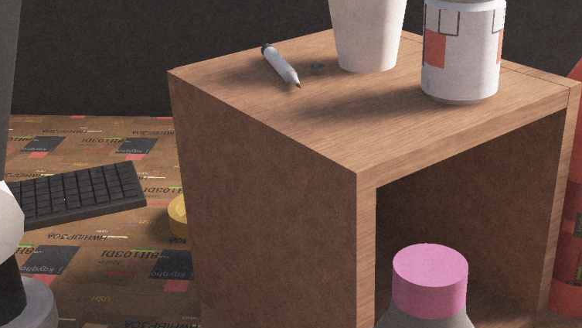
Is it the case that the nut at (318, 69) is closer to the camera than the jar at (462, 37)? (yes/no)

no

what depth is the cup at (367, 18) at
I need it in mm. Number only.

594

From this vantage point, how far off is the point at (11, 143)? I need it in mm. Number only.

1163

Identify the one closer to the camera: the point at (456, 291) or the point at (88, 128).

point at (456, 291)

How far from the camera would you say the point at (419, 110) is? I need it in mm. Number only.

542

